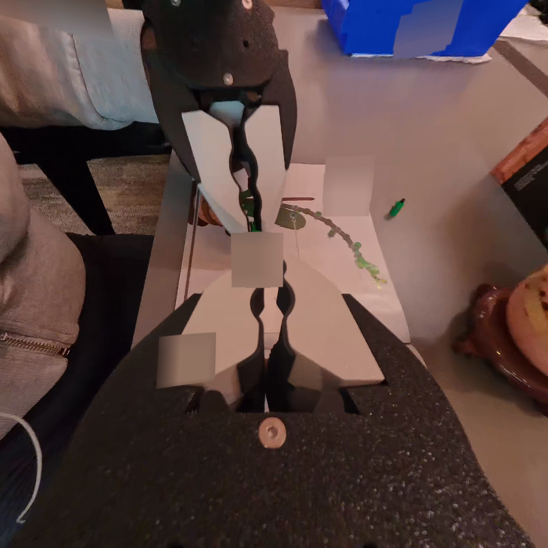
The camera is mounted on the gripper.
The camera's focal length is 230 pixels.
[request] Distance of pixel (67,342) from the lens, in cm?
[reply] 19.8cm.
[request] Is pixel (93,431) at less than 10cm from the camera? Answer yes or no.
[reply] Yes.
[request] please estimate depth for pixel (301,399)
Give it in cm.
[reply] 14.9cm.
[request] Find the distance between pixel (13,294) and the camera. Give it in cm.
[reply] 16.3cm.
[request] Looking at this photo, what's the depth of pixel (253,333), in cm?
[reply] 7.7cm.
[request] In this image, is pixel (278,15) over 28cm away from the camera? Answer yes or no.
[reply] Yes.
